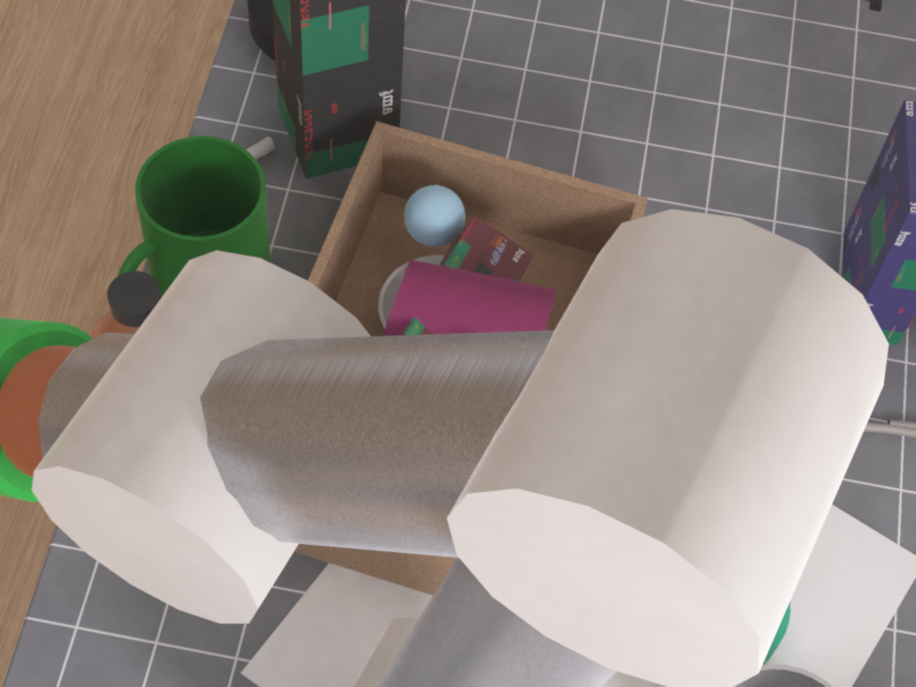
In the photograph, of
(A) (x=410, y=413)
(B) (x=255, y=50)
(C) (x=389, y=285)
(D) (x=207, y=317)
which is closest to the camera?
(A) (x=410, y=413)

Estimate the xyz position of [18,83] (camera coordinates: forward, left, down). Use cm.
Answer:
(219.2, 58.9, -34.8)

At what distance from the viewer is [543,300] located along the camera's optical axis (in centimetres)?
106.5

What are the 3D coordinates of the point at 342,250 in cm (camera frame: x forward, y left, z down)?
(113.9, 8.1, -6.4)

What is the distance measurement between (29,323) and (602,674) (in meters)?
0.311

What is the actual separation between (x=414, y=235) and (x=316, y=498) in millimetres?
572

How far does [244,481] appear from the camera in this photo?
0.605 m

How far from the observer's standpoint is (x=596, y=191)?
114.4cm

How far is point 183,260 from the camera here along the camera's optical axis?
3.555ft

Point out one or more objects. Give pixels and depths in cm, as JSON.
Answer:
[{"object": "box", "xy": [887, 232], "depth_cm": 109.7}, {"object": "mug", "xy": [199, 206], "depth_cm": 116.8}]

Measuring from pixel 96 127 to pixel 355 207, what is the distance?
111.5cm

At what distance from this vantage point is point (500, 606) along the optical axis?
599 millimetres

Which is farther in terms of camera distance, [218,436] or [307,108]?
[307,108]

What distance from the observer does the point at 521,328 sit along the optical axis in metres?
1.051

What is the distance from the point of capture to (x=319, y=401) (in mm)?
579

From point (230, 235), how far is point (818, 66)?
0.526 meters

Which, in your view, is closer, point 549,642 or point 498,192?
point 549,642

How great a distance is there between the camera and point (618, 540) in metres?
0.462
